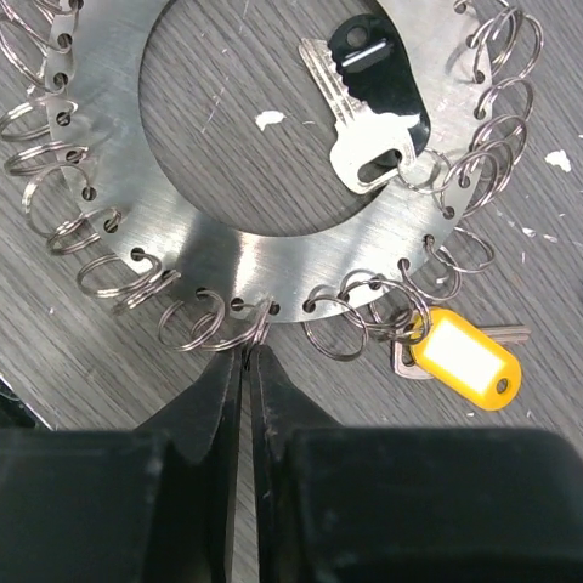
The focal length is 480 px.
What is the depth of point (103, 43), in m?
0.139
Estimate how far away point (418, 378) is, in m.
0.163
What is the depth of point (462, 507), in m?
0.031
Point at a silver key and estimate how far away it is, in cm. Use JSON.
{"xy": [368, 134], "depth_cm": 15.2}
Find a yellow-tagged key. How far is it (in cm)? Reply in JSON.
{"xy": [457, 352], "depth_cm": 16.0}
